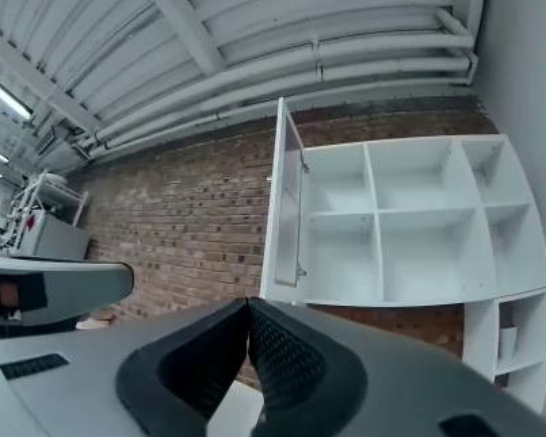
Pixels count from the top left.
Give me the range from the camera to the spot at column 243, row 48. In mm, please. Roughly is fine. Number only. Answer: 1246
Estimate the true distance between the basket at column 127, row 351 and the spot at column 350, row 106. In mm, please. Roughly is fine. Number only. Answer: not visible
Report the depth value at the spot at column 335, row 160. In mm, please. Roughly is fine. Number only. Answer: 939
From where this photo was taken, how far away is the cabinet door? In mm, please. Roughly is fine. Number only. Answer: 602
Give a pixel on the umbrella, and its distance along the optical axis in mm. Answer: not in the image
